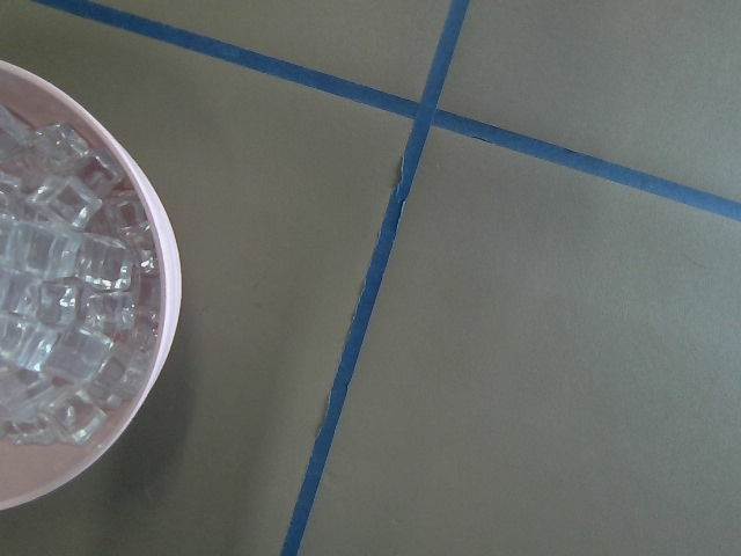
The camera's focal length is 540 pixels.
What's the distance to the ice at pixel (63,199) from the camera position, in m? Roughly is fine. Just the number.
0.27

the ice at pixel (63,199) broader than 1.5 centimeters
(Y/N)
Y

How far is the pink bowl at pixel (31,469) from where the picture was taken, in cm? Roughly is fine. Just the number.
25

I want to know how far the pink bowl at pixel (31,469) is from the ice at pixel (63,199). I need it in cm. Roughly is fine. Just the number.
13

